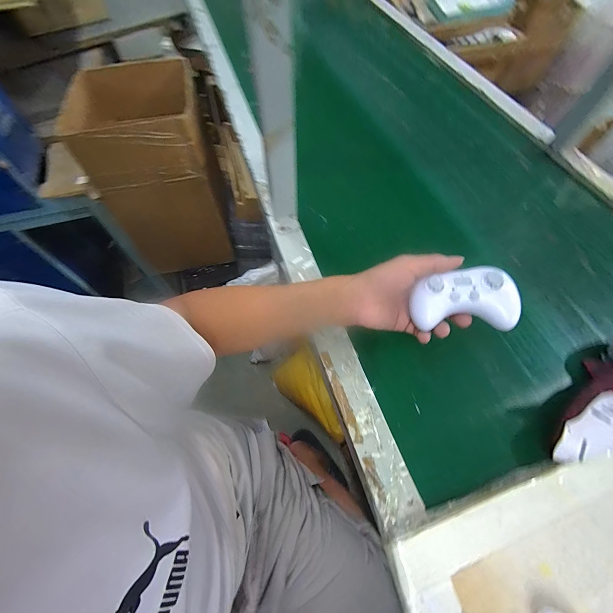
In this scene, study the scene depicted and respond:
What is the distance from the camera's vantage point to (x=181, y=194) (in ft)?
2.602

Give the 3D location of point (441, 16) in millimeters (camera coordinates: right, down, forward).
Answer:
(466, -999, 999)

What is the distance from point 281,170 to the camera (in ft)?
1.499

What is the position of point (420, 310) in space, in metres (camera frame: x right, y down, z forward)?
(0.136, 0.005, 0.345)

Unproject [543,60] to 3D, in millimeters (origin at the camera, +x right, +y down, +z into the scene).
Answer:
(1328, -1379, 1624)

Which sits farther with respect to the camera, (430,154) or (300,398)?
(300,398)

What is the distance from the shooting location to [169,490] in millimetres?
193

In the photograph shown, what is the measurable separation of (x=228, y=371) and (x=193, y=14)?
1400 millimetres

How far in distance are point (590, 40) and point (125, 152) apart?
7.418 feet

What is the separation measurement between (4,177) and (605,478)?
3.902ft

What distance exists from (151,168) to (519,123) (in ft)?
2.954

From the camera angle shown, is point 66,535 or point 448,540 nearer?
point 66,535

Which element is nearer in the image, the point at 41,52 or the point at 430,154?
the point at 430,154

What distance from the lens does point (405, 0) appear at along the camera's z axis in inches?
44.11

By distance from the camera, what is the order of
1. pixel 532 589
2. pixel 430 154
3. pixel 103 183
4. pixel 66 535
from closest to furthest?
pixel 66 535 → pixel 532 589 → pixel 430 154 → pixel 103 183

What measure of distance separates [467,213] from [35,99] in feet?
4.240

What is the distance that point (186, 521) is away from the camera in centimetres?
19.7

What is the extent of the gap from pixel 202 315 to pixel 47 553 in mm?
246

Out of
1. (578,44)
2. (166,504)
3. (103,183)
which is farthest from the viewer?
(578,44)

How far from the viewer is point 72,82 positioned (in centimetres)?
73.0

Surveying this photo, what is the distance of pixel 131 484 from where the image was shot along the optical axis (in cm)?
17.2

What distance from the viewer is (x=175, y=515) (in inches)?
7.55

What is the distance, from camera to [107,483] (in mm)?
160
